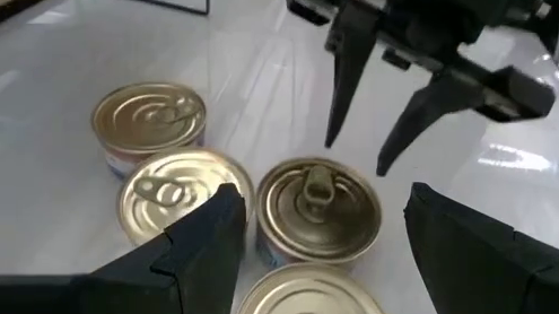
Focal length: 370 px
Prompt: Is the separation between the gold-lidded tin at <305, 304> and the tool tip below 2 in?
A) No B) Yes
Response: A)

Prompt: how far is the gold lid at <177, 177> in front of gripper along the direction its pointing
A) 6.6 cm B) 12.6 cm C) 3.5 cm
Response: B)

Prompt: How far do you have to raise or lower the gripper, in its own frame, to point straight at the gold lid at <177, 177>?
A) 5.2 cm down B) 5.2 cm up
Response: A)

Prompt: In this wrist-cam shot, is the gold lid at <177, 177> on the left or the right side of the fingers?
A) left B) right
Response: A)

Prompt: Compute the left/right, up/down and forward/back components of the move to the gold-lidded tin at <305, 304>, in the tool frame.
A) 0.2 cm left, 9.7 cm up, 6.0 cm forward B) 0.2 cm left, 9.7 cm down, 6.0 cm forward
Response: B)

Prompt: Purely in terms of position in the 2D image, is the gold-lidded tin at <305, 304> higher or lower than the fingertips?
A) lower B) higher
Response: A)

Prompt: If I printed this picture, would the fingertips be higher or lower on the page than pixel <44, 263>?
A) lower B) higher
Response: B)

